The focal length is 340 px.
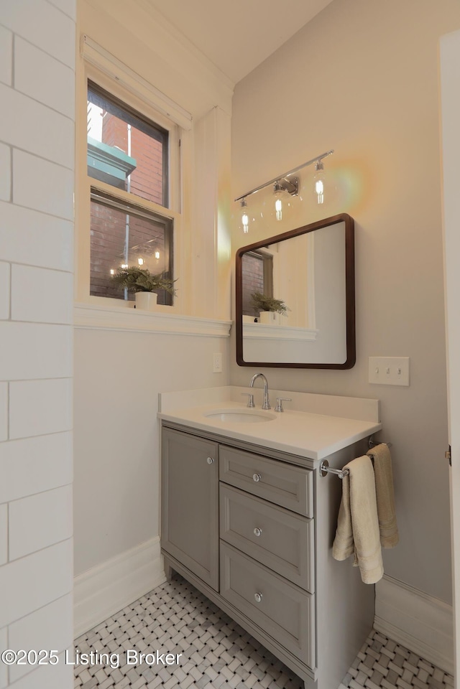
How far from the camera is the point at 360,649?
4.42ft

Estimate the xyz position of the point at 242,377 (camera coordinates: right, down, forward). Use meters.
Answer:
(0.08, 0.21, 2.09)

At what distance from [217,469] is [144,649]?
0.74 m

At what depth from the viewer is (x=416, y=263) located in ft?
4.54

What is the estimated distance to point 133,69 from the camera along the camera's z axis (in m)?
1.84

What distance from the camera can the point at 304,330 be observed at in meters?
1.75

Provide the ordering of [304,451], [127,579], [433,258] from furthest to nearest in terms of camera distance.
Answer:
[127,579]
[433,258]
[304,451]

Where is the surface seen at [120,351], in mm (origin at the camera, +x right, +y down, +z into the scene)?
(-527, 33, 1617)

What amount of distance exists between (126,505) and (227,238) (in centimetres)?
164

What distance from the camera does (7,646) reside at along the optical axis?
452 millimetres

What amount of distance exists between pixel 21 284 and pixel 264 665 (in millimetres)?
1575

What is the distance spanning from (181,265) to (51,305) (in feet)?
5.70

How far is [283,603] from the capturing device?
1.17 m

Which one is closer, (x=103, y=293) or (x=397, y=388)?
(x=397, y=388)

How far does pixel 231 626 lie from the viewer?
1443 mm

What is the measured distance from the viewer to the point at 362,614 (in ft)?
4.45

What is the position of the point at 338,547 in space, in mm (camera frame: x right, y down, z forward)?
(361, 673, 1114)

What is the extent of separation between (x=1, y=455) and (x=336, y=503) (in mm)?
1099

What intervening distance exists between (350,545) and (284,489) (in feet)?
0.90

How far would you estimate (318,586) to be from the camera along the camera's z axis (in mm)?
1099

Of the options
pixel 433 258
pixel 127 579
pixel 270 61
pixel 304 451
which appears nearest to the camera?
pixel 304 451

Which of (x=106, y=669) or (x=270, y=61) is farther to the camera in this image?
(x=270, y=61)

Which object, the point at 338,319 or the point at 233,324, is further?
the point at 233,324
